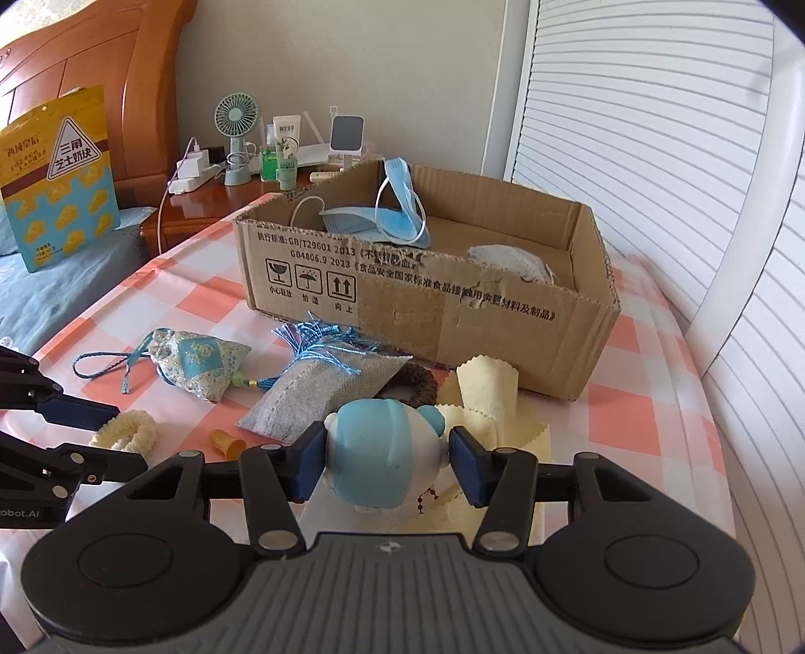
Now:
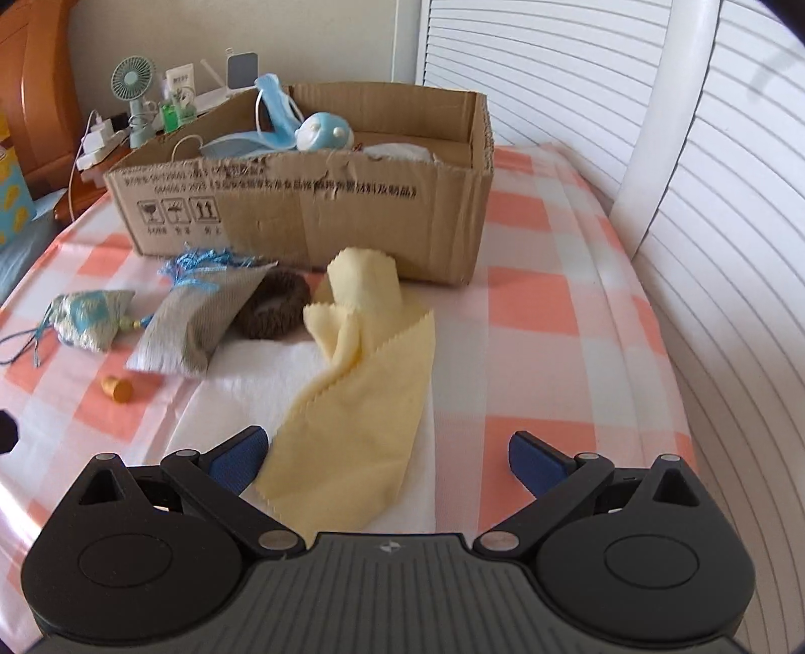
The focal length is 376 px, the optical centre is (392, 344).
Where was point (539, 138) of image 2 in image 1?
[624, 248]
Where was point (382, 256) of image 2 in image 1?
[509, 367]
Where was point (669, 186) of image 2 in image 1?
[743, 313]
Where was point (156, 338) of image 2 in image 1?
[283, 407]
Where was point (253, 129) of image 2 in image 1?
[370, 206]
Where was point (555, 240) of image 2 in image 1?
[643, 362]
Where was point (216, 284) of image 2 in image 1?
[355, 368]
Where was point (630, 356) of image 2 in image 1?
[698, 476]
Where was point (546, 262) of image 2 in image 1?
[635, 383]
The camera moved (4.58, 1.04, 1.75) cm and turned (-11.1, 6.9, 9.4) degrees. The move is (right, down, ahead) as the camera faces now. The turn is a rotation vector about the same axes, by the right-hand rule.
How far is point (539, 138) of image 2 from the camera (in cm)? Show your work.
Same point in image 1: (624, 248)
Lens distortion: too large to triangulate
Depth by eye ~ 44.5 cm
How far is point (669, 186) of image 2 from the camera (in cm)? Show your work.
Same point in image 1: (743, 313)
Lens distortion: too large to triangulate
Depth by eye ~ 23.6 cm
